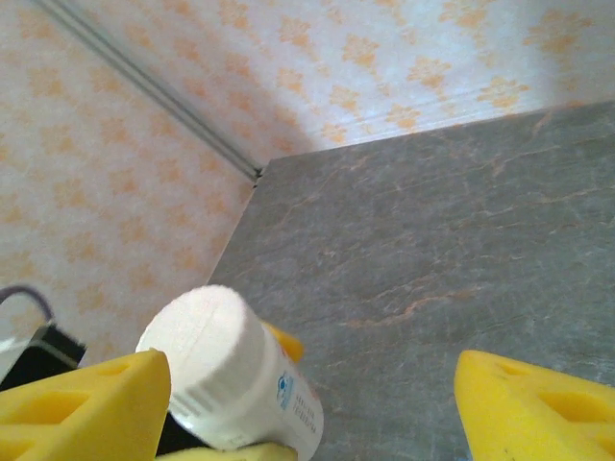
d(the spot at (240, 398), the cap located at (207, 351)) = 1.9cm
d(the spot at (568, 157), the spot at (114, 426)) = 48.1cm
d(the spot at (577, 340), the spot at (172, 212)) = 70.6cm
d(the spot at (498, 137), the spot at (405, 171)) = 13.2cm
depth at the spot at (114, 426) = 6.8cm
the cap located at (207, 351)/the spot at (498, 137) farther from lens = the spot at (498, 137)
